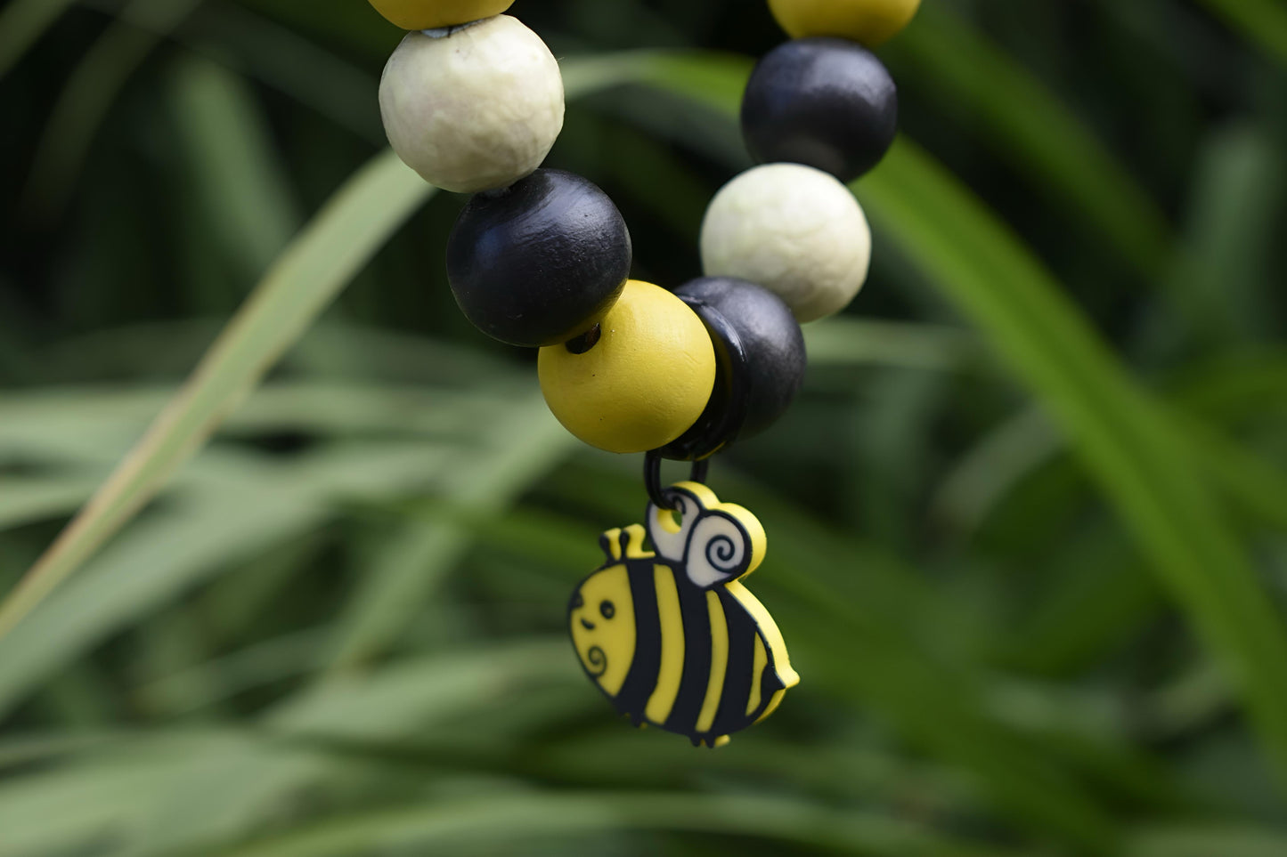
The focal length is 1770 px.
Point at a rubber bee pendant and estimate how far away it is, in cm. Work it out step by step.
Position in the image: (684, 620)
Endpoints: (671, 487), (707, 744)
Size in the image = √((707 − 671)² + (744 − 487)²) = 260 px
Physical size ≈ 2.8 cm
Depth = focal length × physical size ÷ size in the image = 1770 × 2.8 ÷ 260 = 19.1 cm
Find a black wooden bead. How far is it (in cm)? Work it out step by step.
Position in the image: (538, 259)
Endpoints: (456, 299), (622, 219)
Size in the image = √((622 − 456)² + (299 − 219)²) = 184 px
Physical size ≈ 1.8 cm
Depth = focal length × physical size ÷ size in the image = 1770 × 1.8 ÷ 184 = 17.3 cm
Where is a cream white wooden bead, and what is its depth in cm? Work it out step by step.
Position in the image: (473, 103)
Endpoints: (384, 118), (563, 89)
Size in the image = √((563 − 384)² + (118 − 89)²) = 181 px
Physical size ≈ 1.7 cm
Depth = focal length × physical size ÷ size in the image = 1770 × 1.7 ÷ 181 = 16.6 cm
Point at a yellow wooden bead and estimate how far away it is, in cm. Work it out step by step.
Position in the image: (633, 374)
Endpoints: (564, 424), (703, 325)
Size in the image = √((703 − 564)² + (424 − 325)²) = 171 px
Physical size ≈ 1.7 cm
Depth = focal length × physical size ÷ size in the image = 1770 × 1.7 ÷ 171 = 17.6 cm
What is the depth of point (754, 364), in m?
0.19
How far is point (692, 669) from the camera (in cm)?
19.2
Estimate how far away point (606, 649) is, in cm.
20.0
